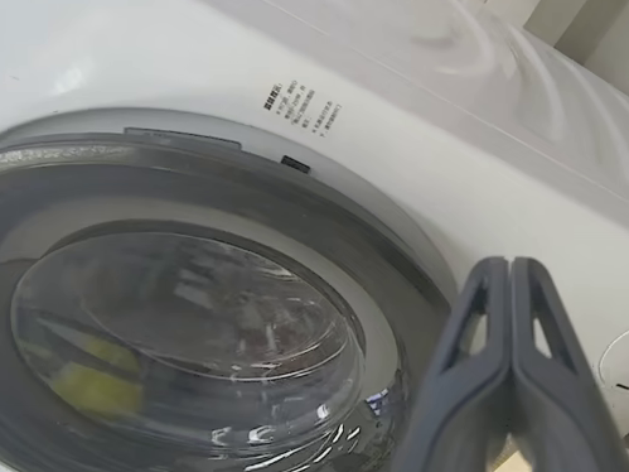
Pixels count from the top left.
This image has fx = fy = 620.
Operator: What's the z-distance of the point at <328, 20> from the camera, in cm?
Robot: Roughly 44.8 centimeters from the viewpoint.
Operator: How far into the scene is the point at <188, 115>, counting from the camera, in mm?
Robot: It's 439 millimeters away.
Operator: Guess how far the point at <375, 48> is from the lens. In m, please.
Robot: Depth: 0.451 meters.
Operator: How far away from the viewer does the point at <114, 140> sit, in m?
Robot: Around 0.421 meters.
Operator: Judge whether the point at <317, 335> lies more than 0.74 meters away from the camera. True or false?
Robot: false
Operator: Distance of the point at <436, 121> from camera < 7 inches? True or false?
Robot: false
